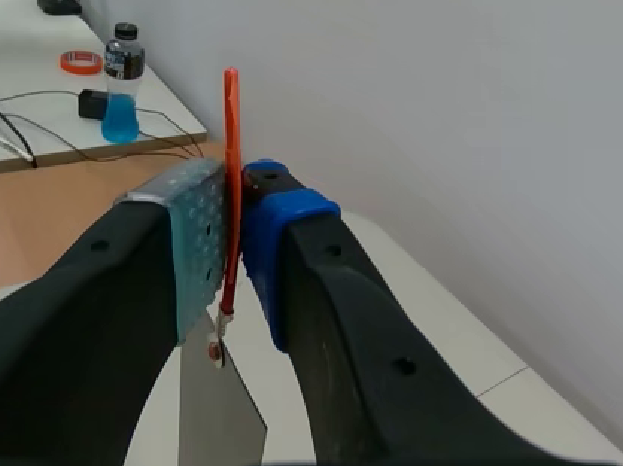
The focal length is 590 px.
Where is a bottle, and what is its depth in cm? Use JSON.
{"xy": [124, 60], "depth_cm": 99.7}
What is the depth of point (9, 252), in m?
0.818
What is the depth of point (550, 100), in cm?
62.5
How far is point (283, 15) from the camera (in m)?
0.953
